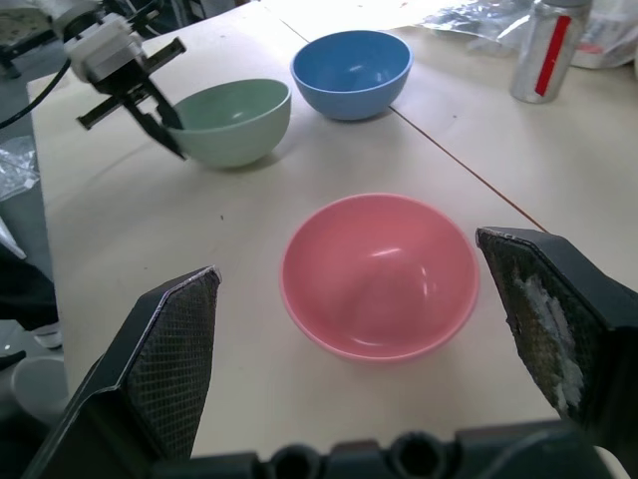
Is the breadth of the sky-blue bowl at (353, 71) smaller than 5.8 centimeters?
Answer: nope
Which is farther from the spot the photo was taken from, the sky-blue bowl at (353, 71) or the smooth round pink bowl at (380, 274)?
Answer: the sky-blue bowl
